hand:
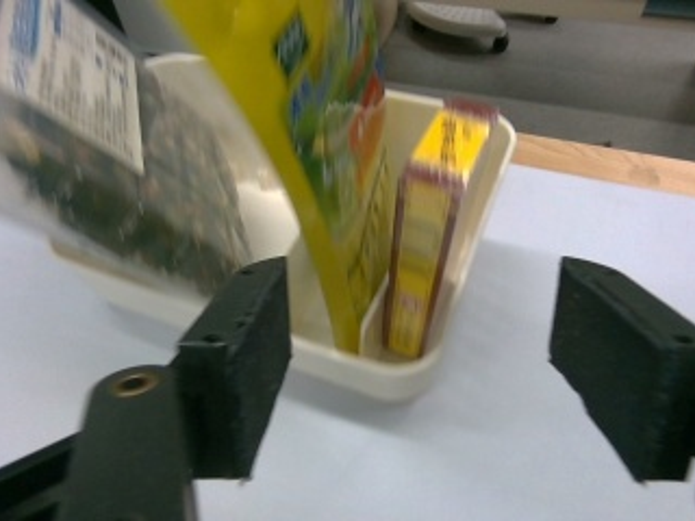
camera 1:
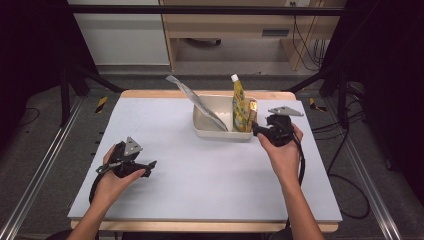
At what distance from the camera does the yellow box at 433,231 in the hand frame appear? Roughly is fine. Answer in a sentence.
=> The depth is 7 inches.
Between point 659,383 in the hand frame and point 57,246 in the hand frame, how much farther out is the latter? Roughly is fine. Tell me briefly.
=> By about 8 inches.
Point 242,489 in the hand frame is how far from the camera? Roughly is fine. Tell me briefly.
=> Approximately 9 inches.
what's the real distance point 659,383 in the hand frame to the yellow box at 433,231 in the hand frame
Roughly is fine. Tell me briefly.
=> About 5 inches, straight-line.
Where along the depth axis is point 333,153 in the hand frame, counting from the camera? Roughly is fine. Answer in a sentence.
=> It's roughly 6 inches from the lens.
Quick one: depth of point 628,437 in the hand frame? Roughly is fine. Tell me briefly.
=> Somewhere near 3 inches.
